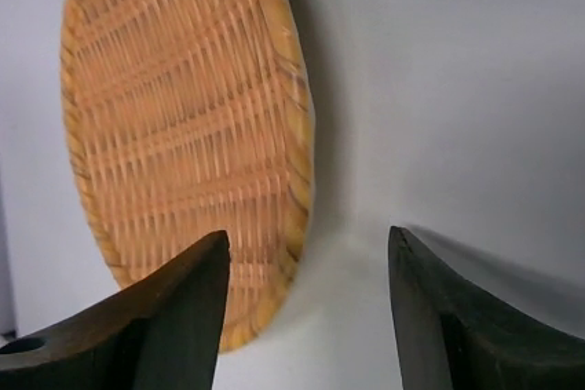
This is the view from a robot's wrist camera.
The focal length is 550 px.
Current distance from fingertips to the orange woven plate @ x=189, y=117 in mm?
Approximately 82 mm.
